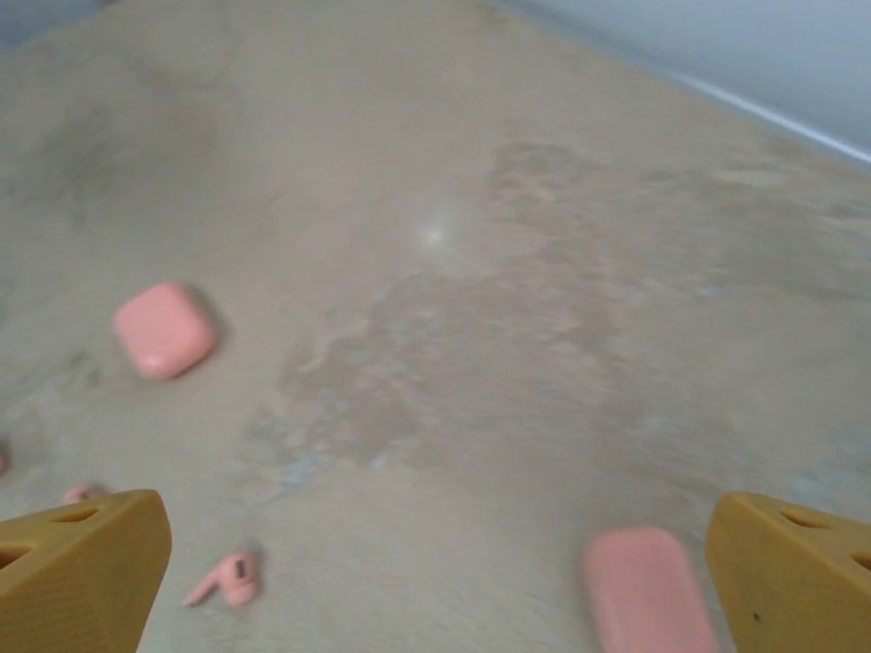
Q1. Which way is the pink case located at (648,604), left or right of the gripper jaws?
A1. right

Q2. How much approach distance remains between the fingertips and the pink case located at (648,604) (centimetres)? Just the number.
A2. 7.3

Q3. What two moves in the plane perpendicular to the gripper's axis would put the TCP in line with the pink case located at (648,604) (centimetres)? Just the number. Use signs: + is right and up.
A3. [8.5, -12.5]

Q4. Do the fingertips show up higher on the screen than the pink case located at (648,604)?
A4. yes

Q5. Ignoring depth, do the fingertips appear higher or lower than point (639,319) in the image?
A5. lower

